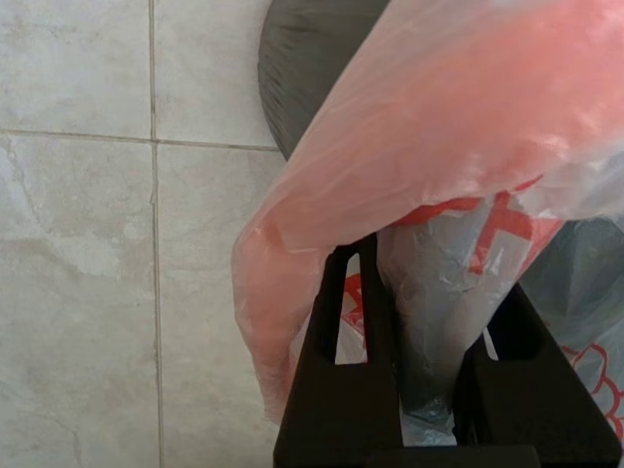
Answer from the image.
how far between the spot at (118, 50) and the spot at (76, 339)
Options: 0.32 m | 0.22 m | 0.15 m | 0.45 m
0.22 m

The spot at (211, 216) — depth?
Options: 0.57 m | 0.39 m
0.39 m

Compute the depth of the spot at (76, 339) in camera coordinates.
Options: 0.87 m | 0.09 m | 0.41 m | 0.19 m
0.41 m

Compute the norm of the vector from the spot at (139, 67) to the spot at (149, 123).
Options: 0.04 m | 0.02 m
0.04 m

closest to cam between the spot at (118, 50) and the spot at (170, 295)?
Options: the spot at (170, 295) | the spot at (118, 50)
the spot at (118, 50)

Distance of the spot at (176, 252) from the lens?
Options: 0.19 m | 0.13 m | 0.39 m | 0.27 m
0.39 m

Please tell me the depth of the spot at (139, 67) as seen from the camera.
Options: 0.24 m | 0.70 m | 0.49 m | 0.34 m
0.34 m

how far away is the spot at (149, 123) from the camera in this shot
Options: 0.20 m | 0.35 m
0.35 m

